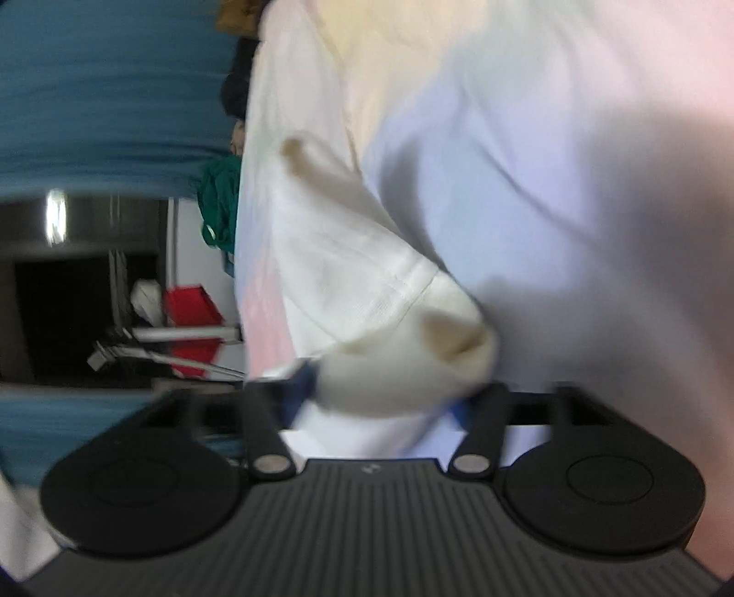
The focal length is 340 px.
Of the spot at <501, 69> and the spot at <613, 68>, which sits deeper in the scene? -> The spot at <501, 69>
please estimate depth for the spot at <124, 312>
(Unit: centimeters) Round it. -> 164 cm
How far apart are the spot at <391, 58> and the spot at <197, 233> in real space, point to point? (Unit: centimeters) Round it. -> 157 cm
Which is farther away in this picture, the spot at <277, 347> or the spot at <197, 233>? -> The spot at <197, 233>
